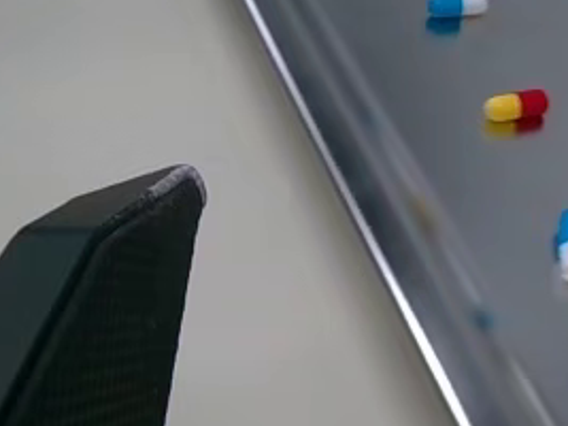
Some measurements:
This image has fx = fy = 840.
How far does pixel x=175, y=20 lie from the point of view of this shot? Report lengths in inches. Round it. about 11 in
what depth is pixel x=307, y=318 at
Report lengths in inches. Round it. about 8 in
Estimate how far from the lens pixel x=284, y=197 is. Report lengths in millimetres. about 226 mm
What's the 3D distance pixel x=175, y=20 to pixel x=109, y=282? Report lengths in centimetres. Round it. about 21 cm
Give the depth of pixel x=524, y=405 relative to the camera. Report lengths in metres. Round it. about 0.17 m
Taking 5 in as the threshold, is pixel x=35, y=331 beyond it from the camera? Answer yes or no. no
